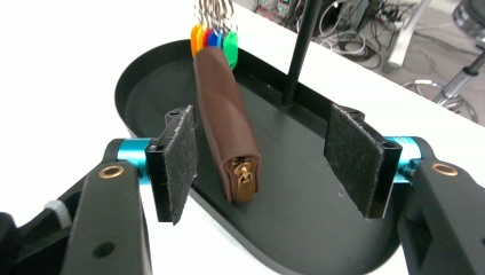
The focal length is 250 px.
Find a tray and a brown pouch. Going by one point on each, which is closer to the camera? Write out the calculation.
Tray: pixel (300, 226), depth ≈ 20.1 cm
Brown pouch: pixel (235, 150), depth ≈ 16.8 cm
Depths: 16.8 < 20.1
Closer to the camera: brown pouch
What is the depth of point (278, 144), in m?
0.24
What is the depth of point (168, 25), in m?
0.35
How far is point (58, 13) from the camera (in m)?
0.36
